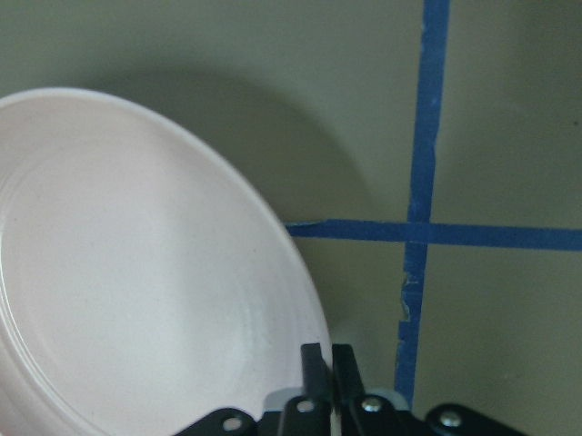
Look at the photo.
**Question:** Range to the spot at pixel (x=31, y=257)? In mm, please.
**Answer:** Roughly 203 mm.

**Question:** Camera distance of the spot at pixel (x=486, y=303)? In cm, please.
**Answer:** Maybe 19.6 cm.

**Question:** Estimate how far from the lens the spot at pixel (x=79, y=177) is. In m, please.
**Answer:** Around 0.176 m.

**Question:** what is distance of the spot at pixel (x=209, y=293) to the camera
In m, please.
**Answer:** About 0.180 m.

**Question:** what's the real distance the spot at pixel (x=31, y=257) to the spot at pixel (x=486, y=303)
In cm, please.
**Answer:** Somewhere around 21.7 cm.

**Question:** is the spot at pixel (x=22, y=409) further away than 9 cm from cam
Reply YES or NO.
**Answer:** YES

